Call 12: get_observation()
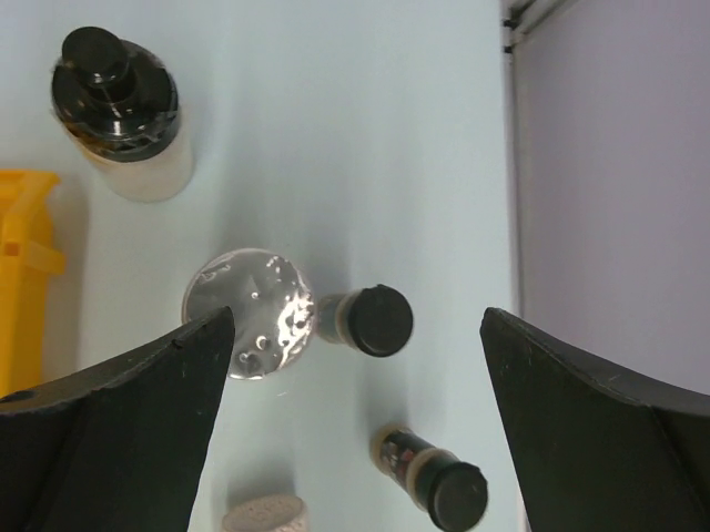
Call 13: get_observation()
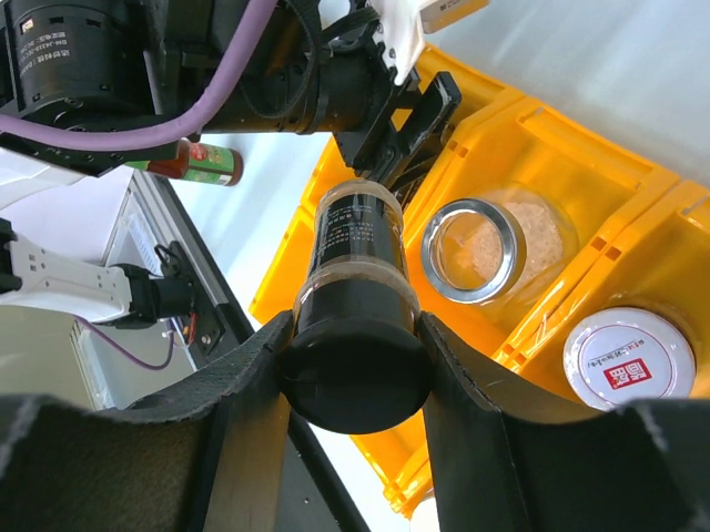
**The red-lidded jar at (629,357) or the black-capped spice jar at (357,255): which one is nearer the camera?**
The black-capped spice jar is in front.

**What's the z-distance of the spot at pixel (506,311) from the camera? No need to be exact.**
Estimated at 358 millimeters.

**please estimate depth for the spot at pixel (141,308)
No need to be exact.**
Roughly 598 millimeters.

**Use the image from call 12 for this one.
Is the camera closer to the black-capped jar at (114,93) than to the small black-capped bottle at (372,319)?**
yes

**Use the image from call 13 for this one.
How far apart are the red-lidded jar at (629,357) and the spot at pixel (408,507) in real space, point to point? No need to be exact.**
Looks like 219 millimeters.

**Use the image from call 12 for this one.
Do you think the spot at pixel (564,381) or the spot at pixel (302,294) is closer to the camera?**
the spot at pixel (564,381)

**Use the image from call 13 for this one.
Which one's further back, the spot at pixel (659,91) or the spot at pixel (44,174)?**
The spot at pixel (659,91) is further away.

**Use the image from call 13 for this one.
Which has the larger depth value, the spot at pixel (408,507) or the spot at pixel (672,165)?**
Farther: the spot at pixel (408,507)

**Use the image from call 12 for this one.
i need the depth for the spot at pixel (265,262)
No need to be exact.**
That's 188 millimeters.

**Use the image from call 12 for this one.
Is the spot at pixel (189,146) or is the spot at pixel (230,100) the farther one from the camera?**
the spot at pixel (230,100)

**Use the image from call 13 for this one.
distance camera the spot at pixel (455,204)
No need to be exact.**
About 283 millimeters from the camera.

